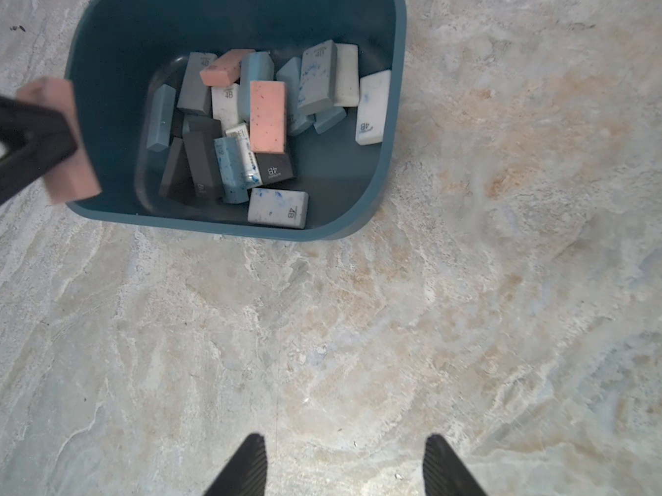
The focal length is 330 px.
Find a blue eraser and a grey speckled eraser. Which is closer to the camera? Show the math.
Blue eraser: pixel (163, 100), depth ~ 25.9 cm
Grey speckled eraser: pixel (317, 72), depth ~ 22.6 cm
Compare the depths: 22.6 < 25.9
Closer: grey speckled eraser
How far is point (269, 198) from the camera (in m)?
0.251
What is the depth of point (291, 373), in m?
0.246
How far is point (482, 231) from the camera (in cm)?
22.2
